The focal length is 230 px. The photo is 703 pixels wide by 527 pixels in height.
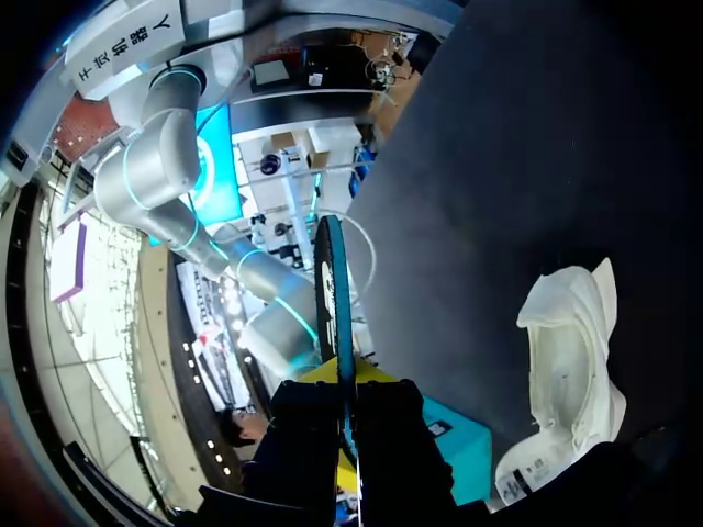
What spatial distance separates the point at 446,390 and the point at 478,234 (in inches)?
14.99

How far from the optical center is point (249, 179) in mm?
3315

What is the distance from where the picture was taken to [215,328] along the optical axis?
541.9cm

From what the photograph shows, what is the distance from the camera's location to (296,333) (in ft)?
1.164

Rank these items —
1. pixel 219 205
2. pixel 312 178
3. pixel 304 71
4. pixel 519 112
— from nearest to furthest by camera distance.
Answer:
pixel 519 112 < pixel 219 205 < pixel 304 71 < pixel 312 178

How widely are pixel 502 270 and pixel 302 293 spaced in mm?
309

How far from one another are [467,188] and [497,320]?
0.659 feet

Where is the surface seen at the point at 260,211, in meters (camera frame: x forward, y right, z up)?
(4.288, -1.754, 1.146)

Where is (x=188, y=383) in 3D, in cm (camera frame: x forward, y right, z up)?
(463.9, -438.1, -312.3)

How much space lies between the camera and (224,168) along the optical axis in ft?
3.722

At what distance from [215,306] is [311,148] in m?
5.339

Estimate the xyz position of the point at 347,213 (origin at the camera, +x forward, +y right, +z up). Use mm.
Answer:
(820, -6, 200)

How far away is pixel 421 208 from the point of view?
41.5 cm

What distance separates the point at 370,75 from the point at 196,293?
628.3 centimetres

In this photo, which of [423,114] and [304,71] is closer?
[423,114]

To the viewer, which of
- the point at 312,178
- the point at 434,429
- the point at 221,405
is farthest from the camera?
the point at 221,405

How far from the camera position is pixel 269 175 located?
9.897 feet

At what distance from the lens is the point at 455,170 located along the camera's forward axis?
0.301m

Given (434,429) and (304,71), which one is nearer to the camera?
(434,429)

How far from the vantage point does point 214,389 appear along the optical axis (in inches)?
200.91

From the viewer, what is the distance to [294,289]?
0.387 meters

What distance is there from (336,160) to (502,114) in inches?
79.52

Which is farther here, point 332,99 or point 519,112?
point 332,99
